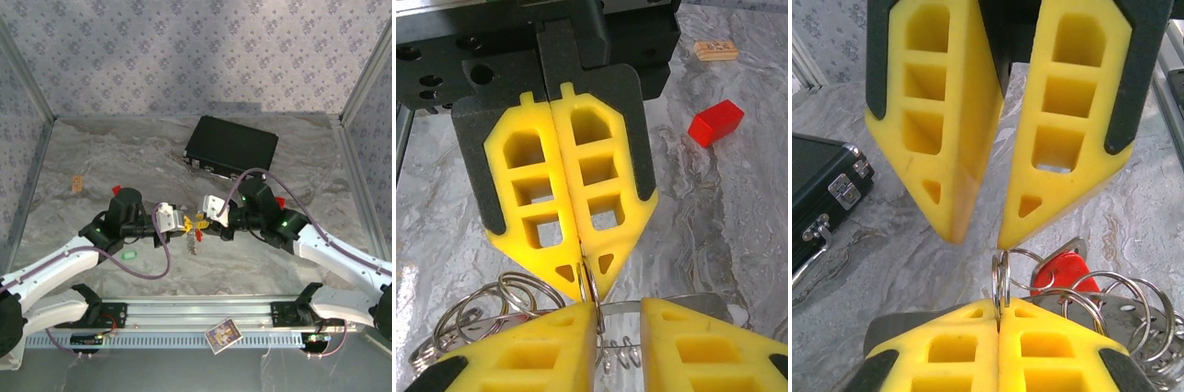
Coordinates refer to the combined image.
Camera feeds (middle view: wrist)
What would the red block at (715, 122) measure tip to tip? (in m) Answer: About 0.067 metres.
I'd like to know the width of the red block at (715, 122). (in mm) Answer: About 38 millimetres.
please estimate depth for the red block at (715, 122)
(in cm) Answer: About 40.6 centimetres.
